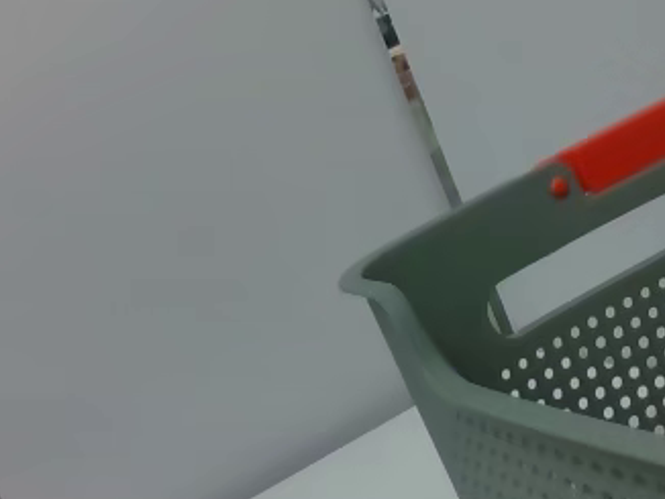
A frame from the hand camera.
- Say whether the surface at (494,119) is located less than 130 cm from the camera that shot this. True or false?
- true
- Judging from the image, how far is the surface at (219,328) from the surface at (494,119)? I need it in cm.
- approximately 24.8 cm
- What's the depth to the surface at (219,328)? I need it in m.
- approximately 0.889 m
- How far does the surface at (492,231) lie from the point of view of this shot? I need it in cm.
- approximately 52.5 cm
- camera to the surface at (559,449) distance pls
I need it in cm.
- approximately 35.9 cm
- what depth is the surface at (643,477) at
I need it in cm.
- approximately 32.9 cm
